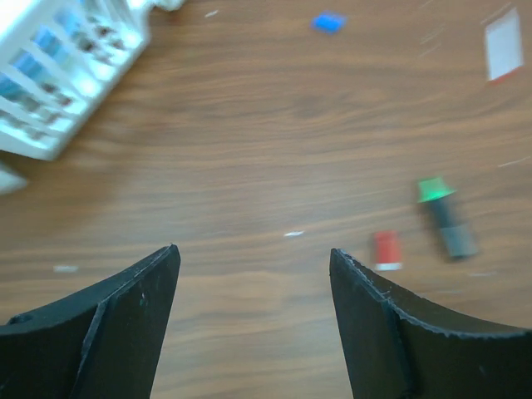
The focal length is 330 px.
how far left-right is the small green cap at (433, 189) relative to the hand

Something like 191 mm right.

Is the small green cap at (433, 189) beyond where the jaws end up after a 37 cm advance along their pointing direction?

No.

